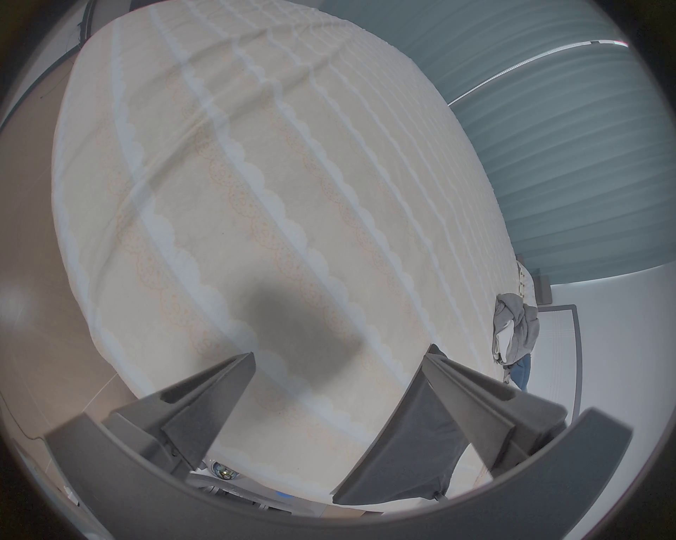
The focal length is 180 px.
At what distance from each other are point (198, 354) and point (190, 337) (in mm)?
12

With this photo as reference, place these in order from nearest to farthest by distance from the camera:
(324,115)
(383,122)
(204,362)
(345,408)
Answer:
1. (204,362)
2. (345,408)
3. (324,115)
4. (383,122)

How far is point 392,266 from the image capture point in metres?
0.194

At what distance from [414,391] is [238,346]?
7.72 inches

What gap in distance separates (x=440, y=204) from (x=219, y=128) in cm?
33.6

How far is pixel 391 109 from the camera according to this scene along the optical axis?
0.267 meters

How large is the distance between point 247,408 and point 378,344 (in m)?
0.126

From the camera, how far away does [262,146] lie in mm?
131

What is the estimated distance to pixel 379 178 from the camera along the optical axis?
0.676ft

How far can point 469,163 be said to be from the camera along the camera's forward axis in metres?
0.556

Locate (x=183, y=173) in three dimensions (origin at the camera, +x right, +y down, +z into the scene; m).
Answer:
(-0.108, -0.069, 0.096)

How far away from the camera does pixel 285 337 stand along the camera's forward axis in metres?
0.124

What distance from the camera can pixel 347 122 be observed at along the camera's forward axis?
0.192m

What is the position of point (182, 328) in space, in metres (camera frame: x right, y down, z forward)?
(-0.094, 0.036, 0.088)

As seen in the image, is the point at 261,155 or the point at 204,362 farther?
the point at 261,155

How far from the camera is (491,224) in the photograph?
0.571 m

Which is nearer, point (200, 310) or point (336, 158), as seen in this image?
point (200, 310)

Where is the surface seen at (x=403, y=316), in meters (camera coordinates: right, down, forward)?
(0.074, 0.052, 0.195)

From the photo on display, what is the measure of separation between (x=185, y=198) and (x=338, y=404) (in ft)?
0.653

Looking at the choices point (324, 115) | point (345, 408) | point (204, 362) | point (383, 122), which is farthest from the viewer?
point (383, 122)

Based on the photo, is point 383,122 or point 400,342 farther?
point 383,122

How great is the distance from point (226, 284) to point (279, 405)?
0.094 m

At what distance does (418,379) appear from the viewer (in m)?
0.188
